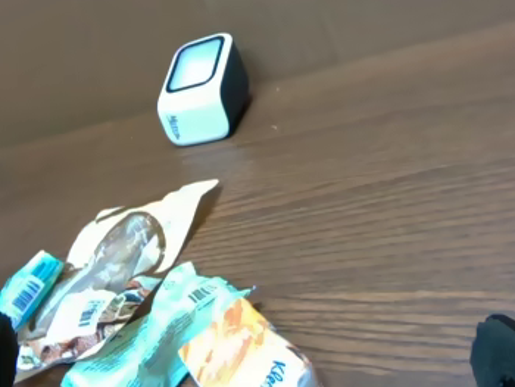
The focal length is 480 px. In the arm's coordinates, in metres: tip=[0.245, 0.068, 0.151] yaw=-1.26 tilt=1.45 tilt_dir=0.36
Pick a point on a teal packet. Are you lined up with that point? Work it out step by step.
Teal packet: pixel (143, 346)
Going straight down, the gripper lands: below the image
Gap right in the image ≈ -0.127 m
Gap up in the image ≈ 0.129 m
Image right, in the arm's axes = (cos(yaw), sin(yaw)) = (cos(-1.26), sin(-1.26)) = (0.306, -0.952)
Image up, in the arm's axes = (-sin(yaw), cos(yaw)) = (0.952, 0.306)
Move = gap right · image right + gap up · image up = -0.127 · (0.306, -0.952) + 0.129 · (0.952, 0.306) = (0.084, 0.160) m
New position = tip + move = (0.245, 0.068) + (0.084, 0.160) = (0.329, 0.228) m
Length of the move = √(0.084² + 0.160²) = 0.181 m
Lined up (within 0.02 m)? 0.181 ≥ 0.02, so no
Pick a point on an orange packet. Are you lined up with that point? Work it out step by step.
Orange packet: pixel (246, 362)
Going straight down, the gripper lands: below the image
Gap right in the image ≈ -0.056 m
Gap up in the image ≈ 0.099 m
Image right, in the arm's axes = (cos(yaw), sin(yaw)) = (cos(-1.26), sin(-1.26)) = (0.306, -0.952)
Image up, in the arm's axes = (-sin(yaw), cos(yaw)) = (0.952, 0.306)
Move = gap right · image right + gap up · image up = -0.056 · (0.306, -0.952) + 0.099 · (0.952, 0.306) = (0.077, 0.084) m
New position = tip + move = (0.245, 0.068) + (0.077, 0.084) = (0.322, 0.152) m
Length of the move = √(0.077² + 0.084²) = 0.114 m
Lined up (within 0.02 m)? 0.114 ≥ 0.02, so no
